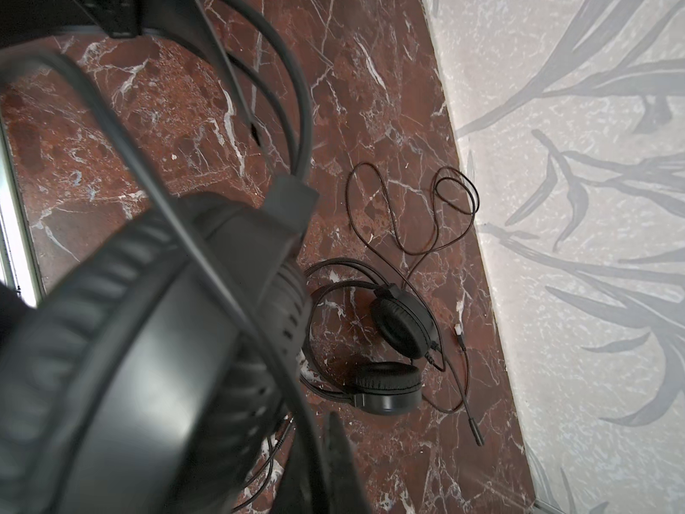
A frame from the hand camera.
Does the spot at pixel <503, 306> fall at a range of less than 50 centimetres from the camera?
No
Give me the depth of the spot at pixel <475, 109>. Use centimeters. No need to be exact. Write numbers in words.
Sixty-four centimetres
Say which is more distant from the camera: the spot at pixel <312, 357> or the spot at pixel <459, 231>.
The spot at pixel <459, 231>
Say how far the spot at pixel <312, 357> is from the spot at pixel <503, 306>. Use centimeters. No need to be exact. Write numbers in words.
Forty-nine centimetres
For this image, is the spot at pixel <528, 48> less than 100 centimetres away from the camera?
Yes
What depth would a depth sensor at the camera report for the spot at pixel <606, 56>? Use centimeters. No need to be exact. Write numbers in words.
Forty-eight centimetres
How far does the spot at pixel <361, 168> sit from the spot at pixel <528, 48>? Use centimeters. No need to be exact. Write numbers in words.
Thirty-seven centimetres
